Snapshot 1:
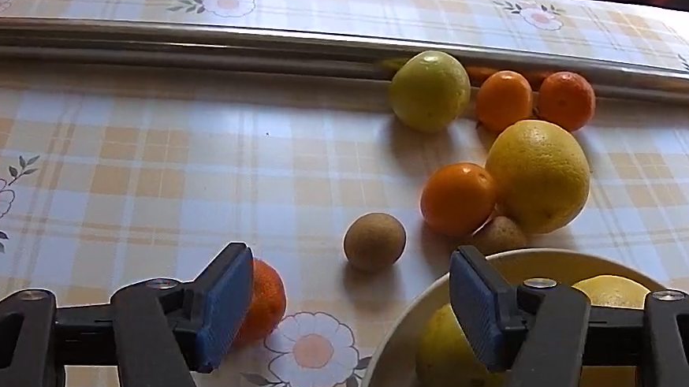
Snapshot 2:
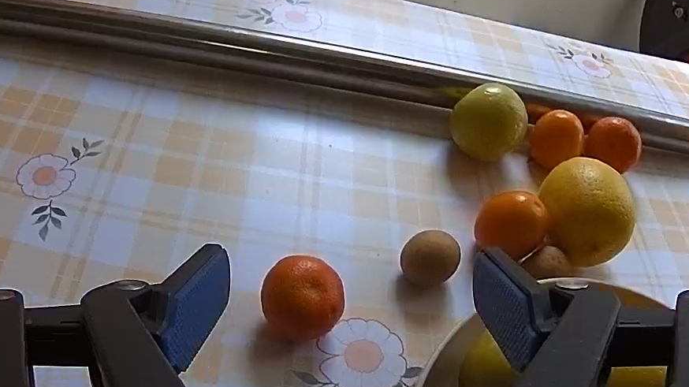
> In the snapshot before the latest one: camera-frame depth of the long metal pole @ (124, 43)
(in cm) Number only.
34.0
